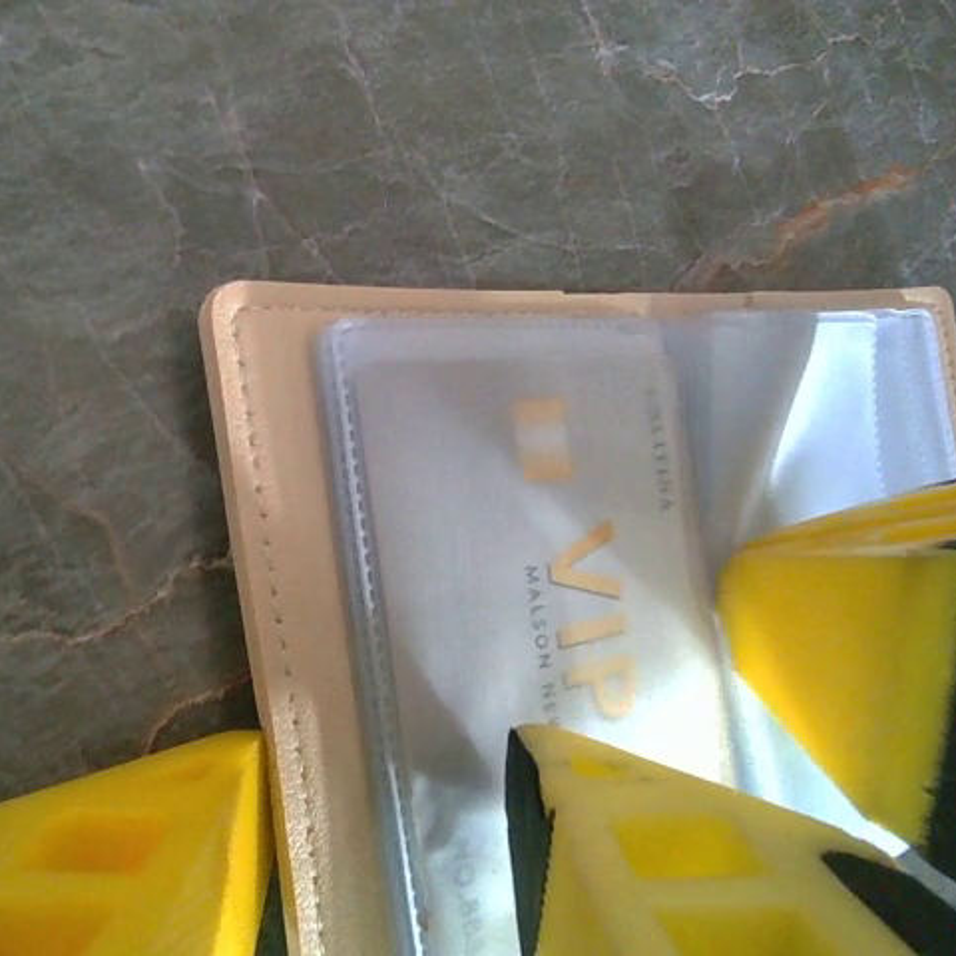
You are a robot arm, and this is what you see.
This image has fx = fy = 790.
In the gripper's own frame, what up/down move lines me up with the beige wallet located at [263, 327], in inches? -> 1.9 inches up
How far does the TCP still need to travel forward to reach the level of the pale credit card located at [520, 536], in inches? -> 0.8 inches
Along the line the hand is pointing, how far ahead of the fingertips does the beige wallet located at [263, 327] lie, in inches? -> 0.8 inches
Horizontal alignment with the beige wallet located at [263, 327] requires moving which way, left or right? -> Left
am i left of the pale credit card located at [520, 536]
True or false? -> True
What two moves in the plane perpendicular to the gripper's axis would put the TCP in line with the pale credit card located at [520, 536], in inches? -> 0.7 inches to the right, then 0.8 inches up
